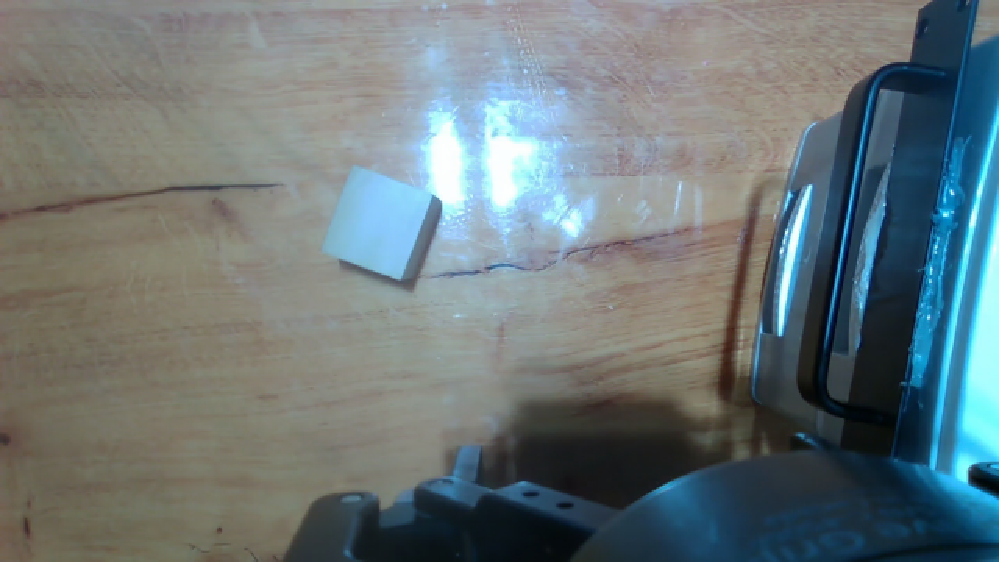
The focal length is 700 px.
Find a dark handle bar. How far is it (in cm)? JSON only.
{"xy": [853, 188], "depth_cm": 25.8}
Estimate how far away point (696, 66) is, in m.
0.421
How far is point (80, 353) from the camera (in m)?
0.428
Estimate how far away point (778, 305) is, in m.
0.390
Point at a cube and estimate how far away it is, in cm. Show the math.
Location: (383, 224)
Edges: (367, 270), (399, 181)
Apparent size = sqrt((399 - 367)^2 + (270 - 181)^2) = 95 px
Physical size ≈ 5.1 cm
Depth = focal length * physical size / apparent size = 700 * 5.1 / 95 = 37.6 cm
